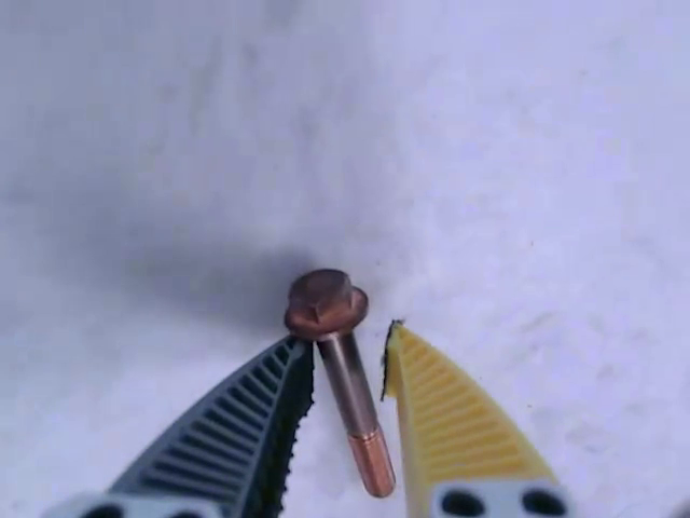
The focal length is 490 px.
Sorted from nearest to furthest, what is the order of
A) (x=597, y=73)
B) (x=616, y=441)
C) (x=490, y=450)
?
1. (x=490, y=450)
2. (x=597, y=73)
3. (x=616, y=441)

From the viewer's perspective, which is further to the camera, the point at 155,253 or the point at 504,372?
the point at 504,372

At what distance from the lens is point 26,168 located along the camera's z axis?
0.363 ft

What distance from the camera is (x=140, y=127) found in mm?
117

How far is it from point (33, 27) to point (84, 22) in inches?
0.41

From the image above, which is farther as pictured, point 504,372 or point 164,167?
point 504,372

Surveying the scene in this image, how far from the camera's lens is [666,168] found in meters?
0.18

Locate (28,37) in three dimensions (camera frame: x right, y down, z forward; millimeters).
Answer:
(-69, -49, 105)

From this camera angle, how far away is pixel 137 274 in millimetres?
124

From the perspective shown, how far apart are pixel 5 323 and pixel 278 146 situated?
0.258 feet

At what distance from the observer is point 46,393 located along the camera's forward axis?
0.403ft

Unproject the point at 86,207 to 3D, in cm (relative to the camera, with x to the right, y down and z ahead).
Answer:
(-6.2, -1.3, 11.7)

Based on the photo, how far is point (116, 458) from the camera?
13.3 centimetres

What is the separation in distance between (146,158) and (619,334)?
0.18 meters

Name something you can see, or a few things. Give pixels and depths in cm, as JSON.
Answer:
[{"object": "bolt", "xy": [336, 380], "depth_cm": 12.4}, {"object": "table", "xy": [539, 162], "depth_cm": 15.7}]

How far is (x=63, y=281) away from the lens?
0.389 ft

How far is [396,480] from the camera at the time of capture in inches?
6.56

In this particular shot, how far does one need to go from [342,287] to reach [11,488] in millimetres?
101
